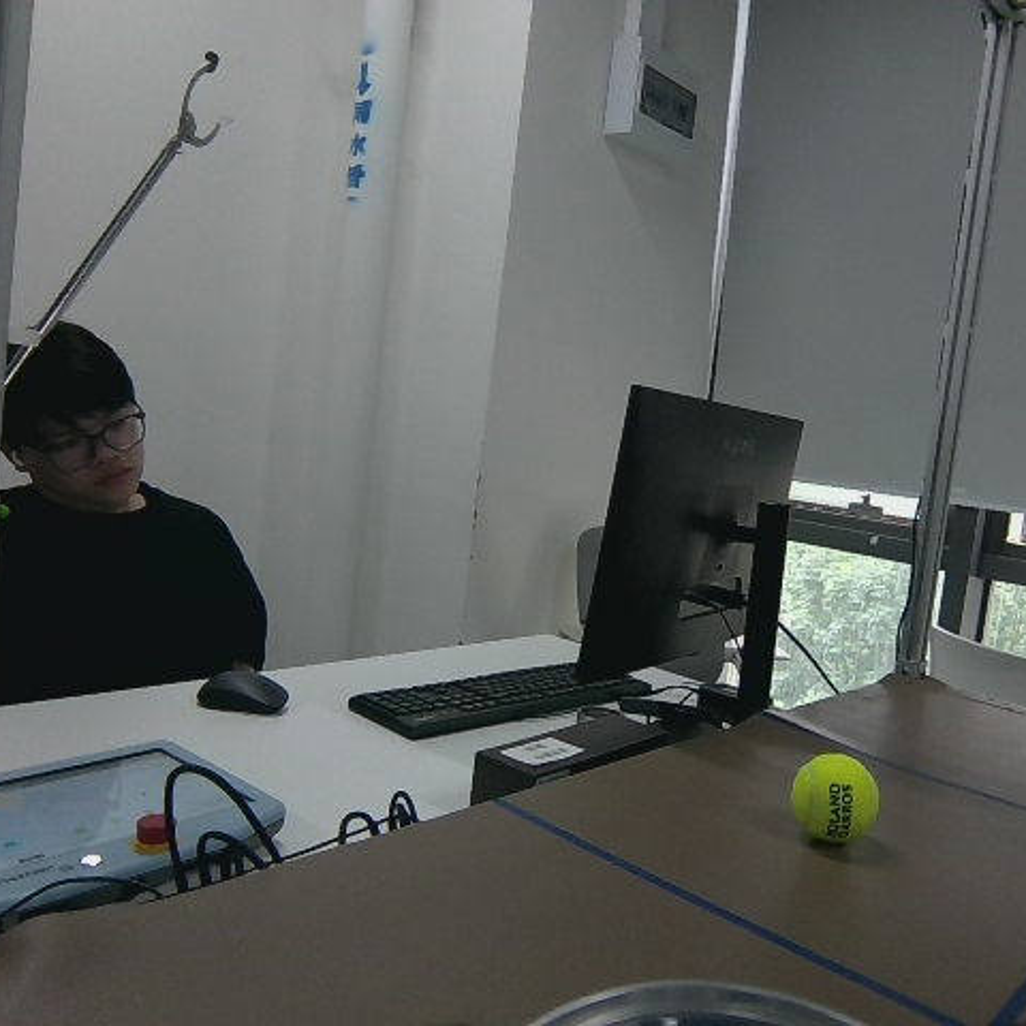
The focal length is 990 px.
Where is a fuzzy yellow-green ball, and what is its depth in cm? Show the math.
Pixel: (836, 800)
Edge pixels: (815, 757), (854, 836)
Size in pixels = √((854 − 815)² + (836 − 757)²) = 88 px
Actual size ≈ 6.6 cm
Distance from the camera = focal length × actual size / size in pixels = 990 × 6.6 / 88 = 74.2 cm
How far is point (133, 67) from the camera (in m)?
2.252
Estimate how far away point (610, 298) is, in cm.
274.4
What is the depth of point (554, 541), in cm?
266.8
